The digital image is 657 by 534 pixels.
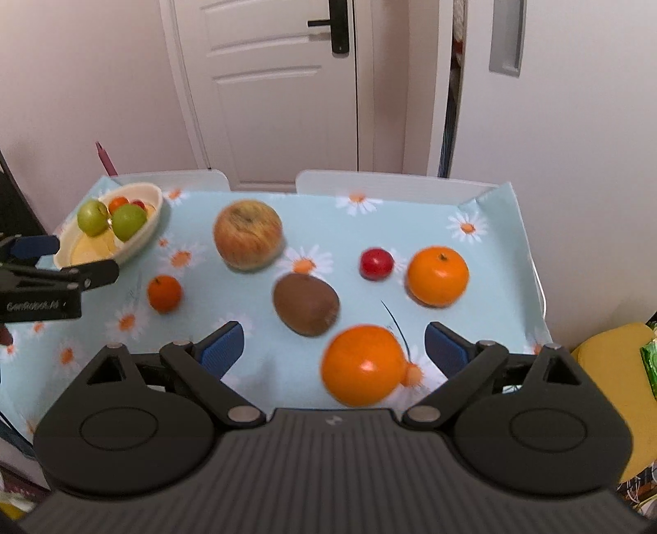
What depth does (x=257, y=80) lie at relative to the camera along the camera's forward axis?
3.605 ft

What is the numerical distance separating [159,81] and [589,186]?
148.2 cm

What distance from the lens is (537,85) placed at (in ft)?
0.981

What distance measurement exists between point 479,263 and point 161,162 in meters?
1.319

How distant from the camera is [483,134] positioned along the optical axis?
371 millimetres

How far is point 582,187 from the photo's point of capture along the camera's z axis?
0.381 meters

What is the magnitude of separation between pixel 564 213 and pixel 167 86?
58.18 inches

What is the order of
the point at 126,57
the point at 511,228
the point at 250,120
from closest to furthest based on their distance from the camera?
the point at 511,228
the point at 126,57
the point at 250,120

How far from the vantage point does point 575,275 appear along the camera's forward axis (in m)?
0.518

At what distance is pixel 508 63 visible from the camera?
29.3 centimetres

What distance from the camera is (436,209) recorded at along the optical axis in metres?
0.374

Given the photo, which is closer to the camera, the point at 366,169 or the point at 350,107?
the point at 350,107

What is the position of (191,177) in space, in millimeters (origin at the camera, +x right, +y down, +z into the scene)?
(-212, -113, 422)

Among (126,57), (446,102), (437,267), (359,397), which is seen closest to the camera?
(359,397)

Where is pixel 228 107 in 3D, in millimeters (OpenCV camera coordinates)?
(-458, -640, 1201)

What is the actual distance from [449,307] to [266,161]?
50.16 inches

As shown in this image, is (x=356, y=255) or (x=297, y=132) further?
(x=297, y=132)

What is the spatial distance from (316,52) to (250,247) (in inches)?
40.60

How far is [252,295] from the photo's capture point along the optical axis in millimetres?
294

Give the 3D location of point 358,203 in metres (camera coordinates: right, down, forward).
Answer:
(0.034, -0.061, 0.389)

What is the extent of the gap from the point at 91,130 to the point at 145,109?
304 millimetres

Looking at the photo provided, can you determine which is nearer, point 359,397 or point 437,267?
point 359,397

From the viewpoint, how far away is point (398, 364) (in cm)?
19.2
